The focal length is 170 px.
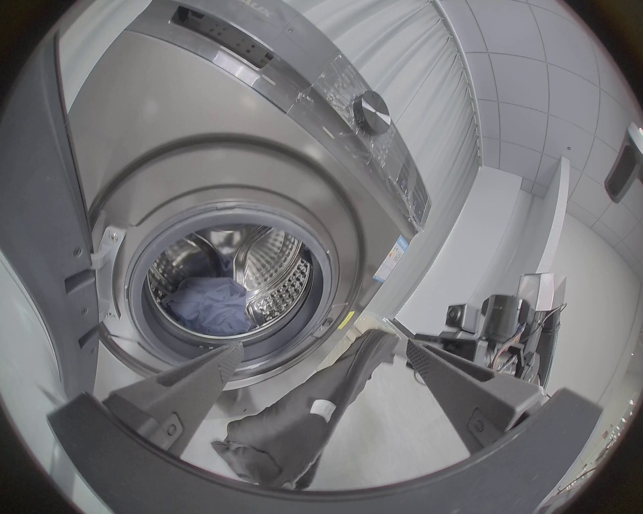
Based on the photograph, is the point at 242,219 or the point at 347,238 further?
the point at 347,238

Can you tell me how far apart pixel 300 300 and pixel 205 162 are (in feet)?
1.043

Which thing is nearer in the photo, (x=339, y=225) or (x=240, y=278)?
(x=339, y=225)

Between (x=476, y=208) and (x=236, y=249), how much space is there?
2.886 metres

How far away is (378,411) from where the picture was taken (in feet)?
2.340

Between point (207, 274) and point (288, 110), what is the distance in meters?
0.496

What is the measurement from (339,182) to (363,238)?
0.114 meters

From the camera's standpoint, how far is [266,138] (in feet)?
0.483

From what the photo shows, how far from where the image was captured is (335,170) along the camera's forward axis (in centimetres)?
20.3

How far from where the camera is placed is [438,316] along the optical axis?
1941 millimetres

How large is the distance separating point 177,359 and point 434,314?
8.353 ft

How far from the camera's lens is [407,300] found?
222.4 cm

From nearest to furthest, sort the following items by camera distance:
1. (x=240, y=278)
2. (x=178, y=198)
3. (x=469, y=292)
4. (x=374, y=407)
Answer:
1. (x=178, y=198)
2. (x=240, y=278)
3. (x=374, y=407)
4. (x=469, y=292)

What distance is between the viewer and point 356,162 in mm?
209

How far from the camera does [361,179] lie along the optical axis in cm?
22.8

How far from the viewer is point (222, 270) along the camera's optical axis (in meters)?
0.476

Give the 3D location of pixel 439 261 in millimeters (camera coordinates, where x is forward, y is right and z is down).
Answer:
(2097, 1615, 69)

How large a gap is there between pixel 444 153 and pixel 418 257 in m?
1.087

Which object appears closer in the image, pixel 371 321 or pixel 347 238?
pixel 347 238

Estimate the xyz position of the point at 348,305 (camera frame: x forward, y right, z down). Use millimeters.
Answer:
(376, 61, 108)

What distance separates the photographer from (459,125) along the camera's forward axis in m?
1.170

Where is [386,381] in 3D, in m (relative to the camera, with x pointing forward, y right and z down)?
(1.004, 0.456, 0.867)

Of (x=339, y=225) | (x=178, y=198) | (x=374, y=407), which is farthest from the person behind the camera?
(x=374, y=407)
